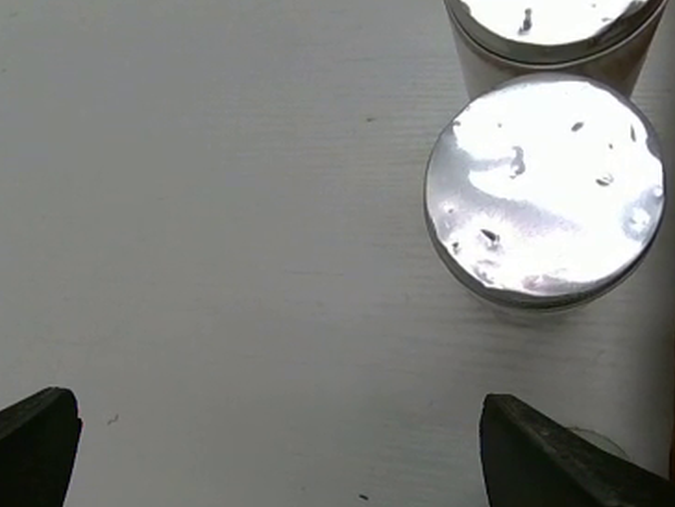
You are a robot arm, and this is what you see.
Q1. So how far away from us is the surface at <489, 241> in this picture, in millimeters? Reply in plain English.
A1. In this image, the depth of the surface at <489, 241> is roughly 182 mm.

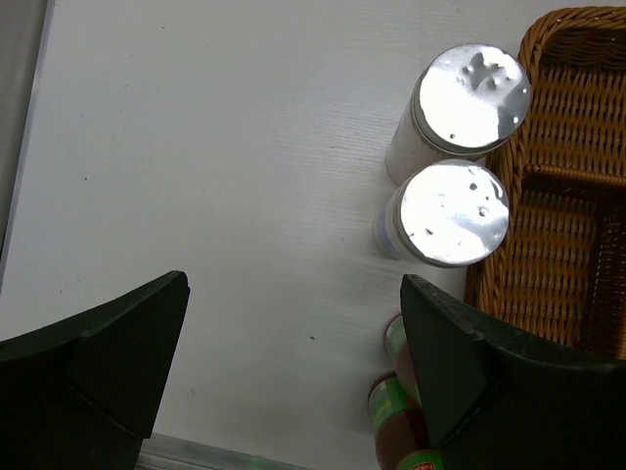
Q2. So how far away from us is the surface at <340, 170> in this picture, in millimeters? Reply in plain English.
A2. In this image, the depth of the surface at <340, 170> is roughly 353 mm.

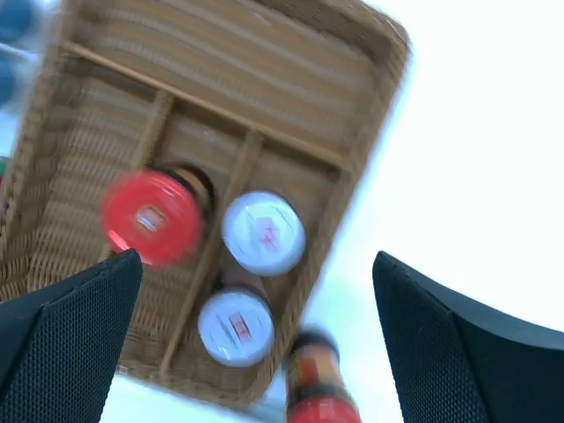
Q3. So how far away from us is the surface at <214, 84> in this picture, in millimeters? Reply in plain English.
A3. In this image, the depth of the surface at <214, 84> is roughly 380 mm.

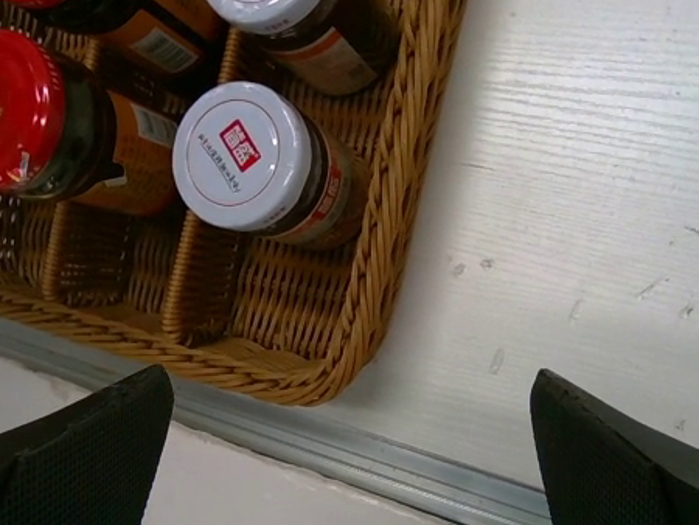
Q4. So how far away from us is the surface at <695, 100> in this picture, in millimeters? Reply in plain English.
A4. In this image, the depth of the surface at <695, 100> is roughly 289 mm.

